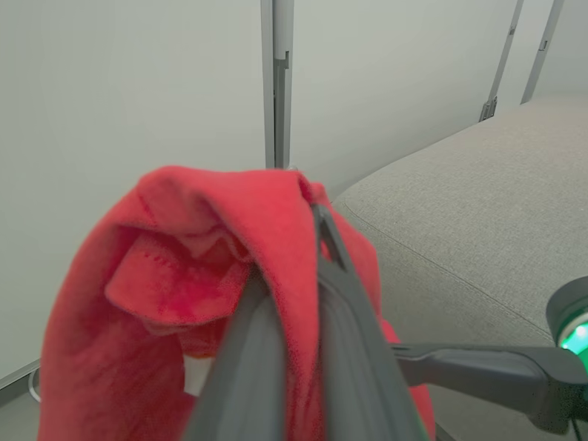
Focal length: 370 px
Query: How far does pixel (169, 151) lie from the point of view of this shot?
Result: 61.6 cm
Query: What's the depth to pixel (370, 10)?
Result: 75.5 cm
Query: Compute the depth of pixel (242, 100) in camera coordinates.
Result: 66.3 cm
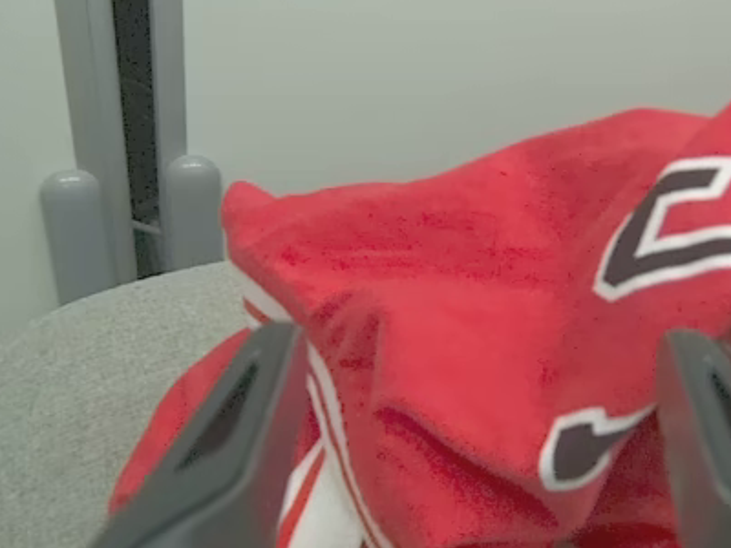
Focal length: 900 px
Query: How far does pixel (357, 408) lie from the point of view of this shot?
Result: 16.9 cm
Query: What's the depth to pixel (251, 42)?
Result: 61.2 cm
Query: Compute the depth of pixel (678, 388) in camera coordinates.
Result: 9.3 cm
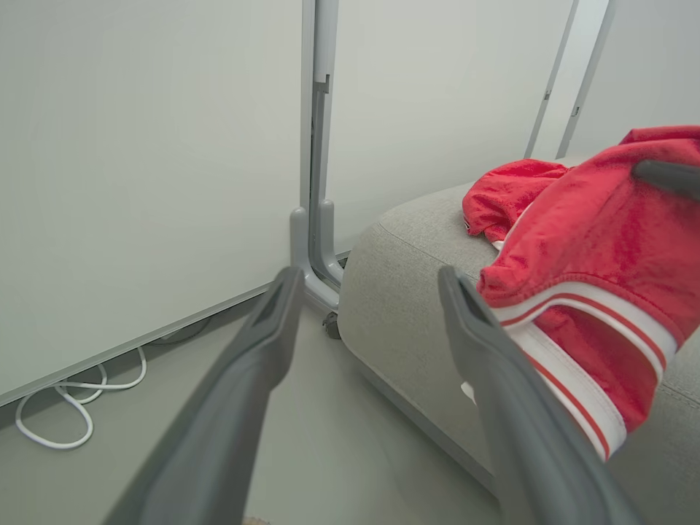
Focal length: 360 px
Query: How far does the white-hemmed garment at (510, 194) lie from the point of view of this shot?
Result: 41.9 cm
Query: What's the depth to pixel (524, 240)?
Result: 17.0 cm
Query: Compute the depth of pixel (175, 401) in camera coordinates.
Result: 63.4 cm
